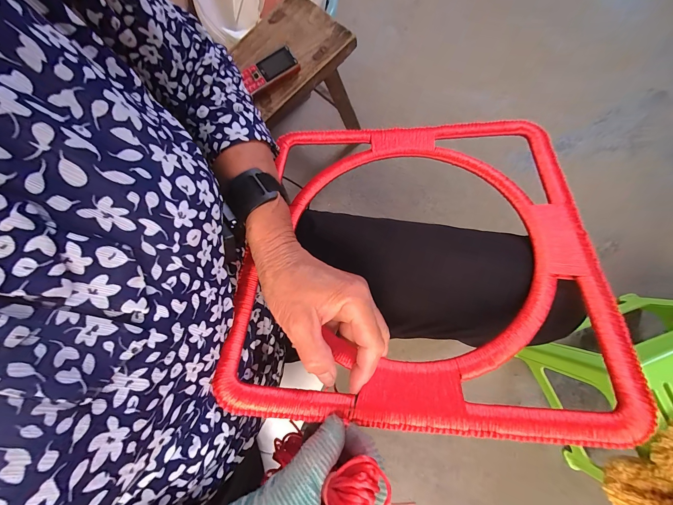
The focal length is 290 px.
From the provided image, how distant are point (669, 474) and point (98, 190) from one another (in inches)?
28.83

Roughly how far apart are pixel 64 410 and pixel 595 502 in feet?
3.33

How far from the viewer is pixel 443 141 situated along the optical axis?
1.211 ft

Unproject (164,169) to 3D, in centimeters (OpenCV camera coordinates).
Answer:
(-10.4, -5.0, 17.5)

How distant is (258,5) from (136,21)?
89.6cm

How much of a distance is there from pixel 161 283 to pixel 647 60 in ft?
4.70

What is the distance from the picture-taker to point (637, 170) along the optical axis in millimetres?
775

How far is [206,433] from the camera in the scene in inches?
8.71

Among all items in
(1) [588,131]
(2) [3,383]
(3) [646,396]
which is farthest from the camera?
(1) [588,131]

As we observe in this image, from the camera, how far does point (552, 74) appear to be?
1.02 metres

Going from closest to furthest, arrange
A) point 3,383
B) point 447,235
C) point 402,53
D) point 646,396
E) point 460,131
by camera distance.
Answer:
point 3,383, point 646,396, point 447,235, point 460,131, point 402,53

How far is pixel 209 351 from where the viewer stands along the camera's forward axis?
215 millimetres

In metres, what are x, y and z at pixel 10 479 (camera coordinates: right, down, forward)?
(-0.131, 0.091, 0.117)

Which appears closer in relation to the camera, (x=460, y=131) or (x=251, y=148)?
(x=251, y=148)

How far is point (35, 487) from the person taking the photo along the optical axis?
12.3cm

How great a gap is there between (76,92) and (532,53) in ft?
4.33

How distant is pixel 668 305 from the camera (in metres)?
0.60

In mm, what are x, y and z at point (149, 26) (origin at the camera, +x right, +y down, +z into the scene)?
(-134, -162, 206)

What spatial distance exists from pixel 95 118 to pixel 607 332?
1.226ft

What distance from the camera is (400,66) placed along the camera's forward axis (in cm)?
124.6

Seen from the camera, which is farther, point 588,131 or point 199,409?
point 588,131

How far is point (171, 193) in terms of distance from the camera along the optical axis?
0.570 feet

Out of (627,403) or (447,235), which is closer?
(627,403)
